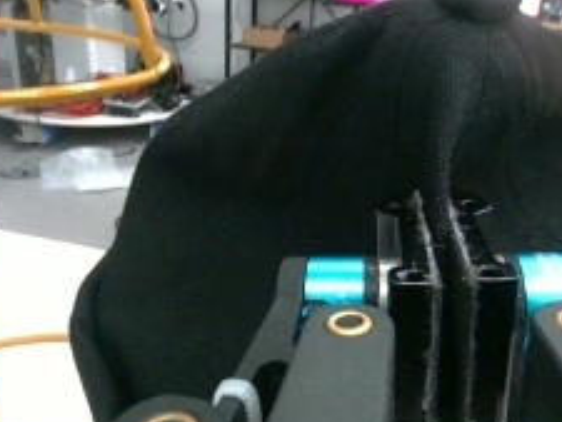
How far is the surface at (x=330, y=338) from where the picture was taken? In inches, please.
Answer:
Roughly 2.7 in.
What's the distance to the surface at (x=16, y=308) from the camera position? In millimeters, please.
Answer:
About 372 mm from the camera.
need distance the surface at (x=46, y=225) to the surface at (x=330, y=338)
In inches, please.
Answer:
About 83.7 in apart.
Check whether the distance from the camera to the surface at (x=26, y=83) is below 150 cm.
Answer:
no
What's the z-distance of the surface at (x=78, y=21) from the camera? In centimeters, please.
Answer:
280.3 cm, roughly.
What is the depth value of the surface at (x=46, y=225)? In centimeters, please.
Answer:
Looks like 203.6 cm.
